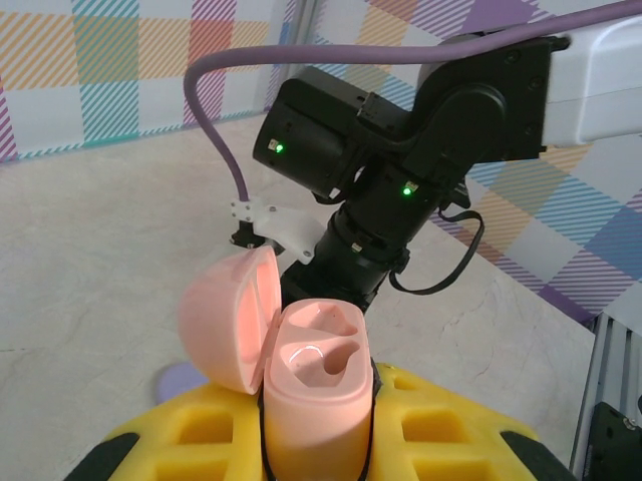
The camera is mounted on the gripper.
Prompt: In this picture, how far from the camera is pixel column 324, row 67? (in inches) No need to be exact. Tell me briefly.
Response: Pixel column 324, row 67 sits 32 in from the camera.

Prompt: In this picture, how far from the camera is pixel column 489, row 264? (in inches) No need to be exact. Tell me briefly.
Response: Pixel column 489, row 264 sits 26 in from the camera.

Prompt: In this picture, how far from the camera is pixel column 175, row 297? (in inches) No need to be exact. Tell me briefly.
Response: Pixel column 175, row 297 sits 17 in from the camera.

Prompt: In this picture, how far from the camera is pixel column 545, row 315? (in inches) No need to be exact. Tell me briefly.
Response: Pixel column 545, row 315 sits 23 in from the camera.

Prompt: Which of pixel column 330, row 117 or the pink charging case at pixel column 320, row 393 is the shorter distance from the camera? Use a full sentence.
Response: From the camera's viewpoint, the closer of pixel column 330, row 117 and the pink charging case at pixel column 320, row 393 is the pink charging case at pixel column 320, row 393.

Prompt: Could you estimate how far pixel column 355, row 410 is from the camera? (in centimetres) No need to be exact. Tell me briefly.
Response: The depth of pixel column 355, row 410 is 6 cm.

